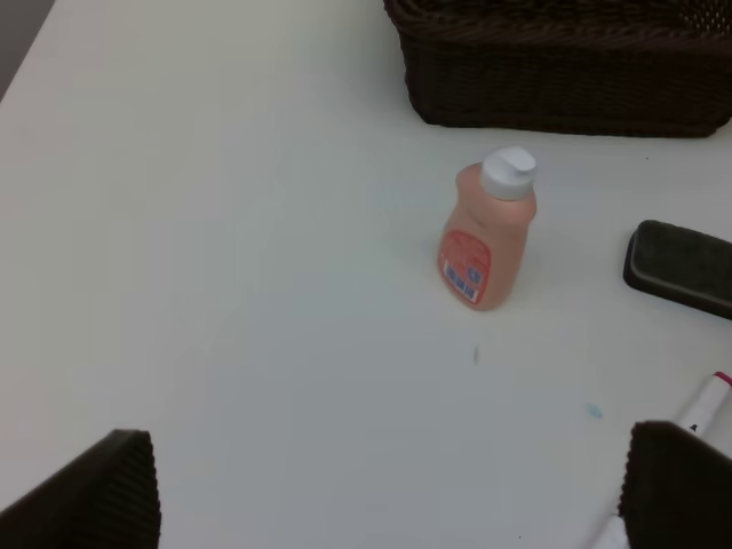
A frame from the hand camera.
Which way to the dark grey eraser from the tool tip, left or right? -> Right
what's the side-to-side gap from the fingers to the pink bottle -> 60 mm right
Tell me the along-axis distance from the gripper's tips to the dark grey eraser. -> 301 mm
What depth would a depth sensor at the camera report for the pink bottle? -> 364 mm
